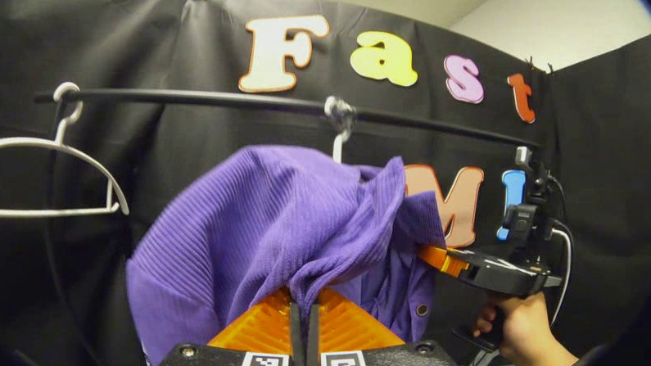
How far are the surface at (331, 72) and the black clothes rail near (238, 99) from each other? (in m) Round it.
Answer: 0.53 m
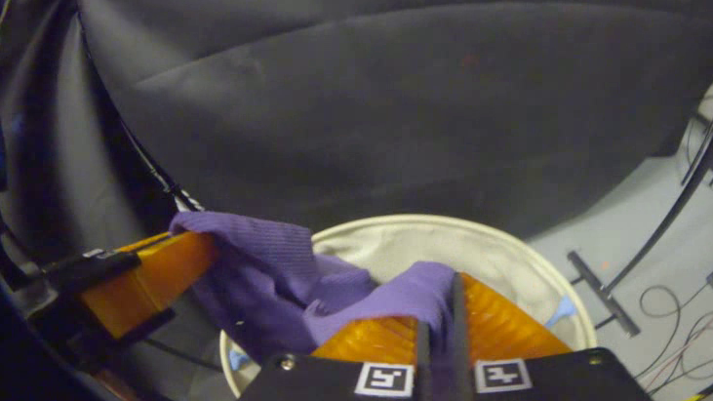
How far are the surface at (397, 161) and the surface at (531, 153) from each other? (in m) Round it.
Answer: 0.27 m
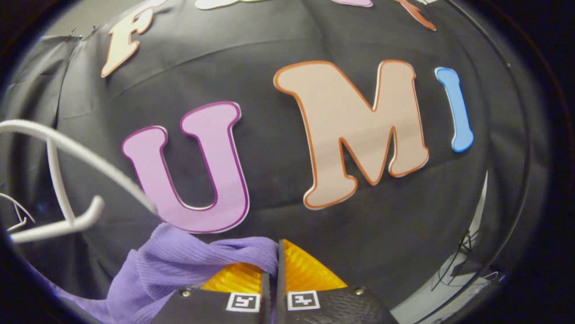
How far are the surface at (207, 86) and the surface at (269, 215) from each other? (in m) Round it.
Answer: 0.30 m
